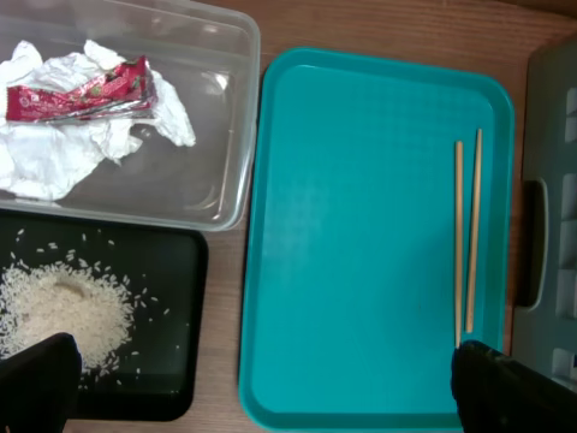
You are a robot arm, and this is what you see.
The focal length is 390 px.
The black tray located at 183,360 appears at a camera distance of 40.2 centimetres.
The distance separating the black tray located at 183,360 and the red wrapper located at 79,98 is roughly 27.7 centimetres.
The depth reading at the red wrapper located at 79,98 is 34.9 centimetres.
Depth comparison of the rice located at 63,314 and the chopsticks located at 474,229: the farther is the chopsticks.
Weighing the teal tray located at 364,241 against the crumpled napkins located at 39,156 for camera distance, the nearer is the crumpled napkins.
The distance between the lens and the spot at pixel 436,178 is 47.0 centimetres.
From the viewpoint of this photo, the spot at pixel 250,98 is 32.7 centimetres away.
